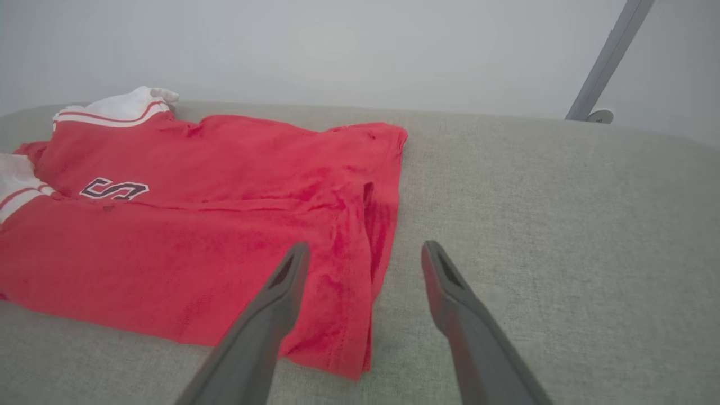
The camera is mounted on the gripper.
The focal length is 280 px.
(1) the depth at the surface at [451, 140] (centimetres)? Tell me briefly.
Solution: The depth of the surface at [451, 140] is 27.9 centimetres.
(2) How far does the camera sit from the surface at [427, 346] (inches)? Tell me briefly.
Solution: From the lens, the surface at [427, 346] is about 6.2 inches away.
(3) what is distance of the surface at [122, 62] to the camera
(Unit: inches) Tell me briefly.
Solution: From the lens, the surface at [122, 62] is about 18.1 inches away.
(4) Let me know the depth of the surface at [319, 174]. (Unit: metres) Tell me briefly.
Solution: In camera coordinates, the surface at [319, 174] has a depth of 0.231 metres.
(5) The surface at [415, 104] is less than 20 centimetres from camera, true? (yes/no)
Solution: No.
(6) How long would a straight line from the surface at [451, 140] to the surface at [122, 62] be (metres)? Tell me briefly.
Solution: The surface at [451, 140] and the surface at [122, 62] are 0.566 metres apart.
